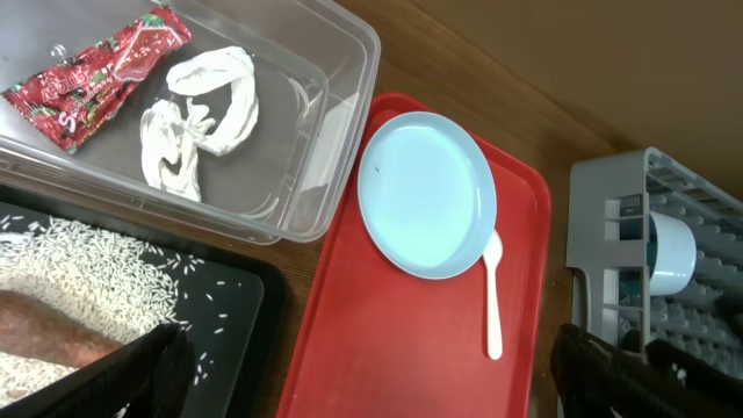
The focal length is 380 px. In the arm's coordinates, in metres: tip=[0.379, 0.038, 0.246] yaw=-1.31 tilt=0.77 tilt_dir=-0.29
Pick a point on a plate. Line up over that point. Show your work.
Plate: pixel (426, 185)
Where the gripper would land: (233, 296)
Gap right in the picture ≈ 0.200 m
Gap up in the picture ≈ 0.122 m
Picture right, in the arm's axes = (cos(yaw), sin(yaw)) = (cos(-1.31), sin(-1.31)) = (0.258, -0.966)
Picture up, in the arm's axes = (-sin(yaw), cos(yaw)) = (0.966, 0.258)
Move = gap right × picture right + gap up × picture up = 0.200 × (0.258, -0.966) + 0.122 × (0.966, 0.258) = (0.169, -0.162) m
Target = tip + move = (0.379, 0.038) + (0.169, -0.162) = (0.548, -0.124) m
Distance to move = √(0.169² + (-0.162)²) = 0.234 m
Lined up before the move (within 0.02 m)? 0.234 ≥ 0.02, so no
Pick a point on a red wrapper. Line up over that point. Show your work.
Red wrapper: pixel (71, 98)
Where the gripper would land: (233, 296)
Gap right in the picture ≈ -0.126 m
Gap up in the picture ≈ 0.144 m
Picture right, in the arm's axes = (cos(yaw), sin(yaw)) = (cos(-1.31), sin(-1.31)) = (0.258, -0.966)
Picture up, in the arm's axes = (-sin(yaw), cos(yaw)) = (0.966, 0.258)
Move = gap right × picture right + gap up × picture up = -0.126 × (0.258, -0.966) + 0.144 × (0.966, 0.258) = (0.107, 0.159) m
Target = tip + move = (0.379, 0.038) + (0.107, 0.159) = (0.486, 0.197) m
Distance to move = √(0.107² + 0.159²) = 0.192 m
Lined up before the move (within 0.02 m)? 0.192 ≥ 0.02, so no
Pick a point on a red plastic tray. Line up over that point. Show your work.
Red plastic tray: pixel (390, 360)
Where the gripper would land: (233, 296)
Gap right in the picture ≈ 0.156 m
Gap up in the picture ≈ -0.066 m
Picture right, in the arm's axes = (cos(yaw), sin(yaw)) = (cos(-1.31), sin(-1.31)) = (0.258, -0.966)
Picture up, in the arm's axes = (-sin(yaw), cos(yaw)) = (0.966, 0.258)
Move = gap right × picture right + gap up × picture up = 0.156 × (0.258, -0.966) + (-0.066) × (0.966, 0.258) = (-0.024, -0.168) m
Target = tip + move = (0.379, 0.038) + (-0.024, -0.168) = (0.355, -0.130) m
Distance to move = √((-0.024)² + (-0.168)²) = 0.170 m
Lined up before the move (within 0.02 m)? 0.170 ≥ 0.02, so no
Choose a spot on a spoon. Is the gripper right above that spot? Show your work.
Spoon: pixel (493, 250)
Where the gripper would land: (233, 296)
Gap right in the picture ≈ 0.297 m
Gap up in the picture ≈ 0.051 m
Picture right, in the arm's axes = (cos(yaw), sin(yaw)) = (cos(-1.31), sin(-1.31)) = (0.258, -0.966)
Picture up, in the arm's axes = (-sin(yaw), cos(yaw)) = (0.966, 0.258)
Move = gap right × picture right + gap up × picture up = 0.297 × (0.258, -0.966) + 0.051 × (0.966, 0.258) = (0.126, -0.274) m
Target = tip + move = (0.379, 0.038) + (0.126, -0.274) = (0.505, -0.236) m
Distance to move = √(0.126² + (-0.274)²) = 0.302 m
Lined up (within 0.02 m)? 0.302 ≥ 0.02, so no
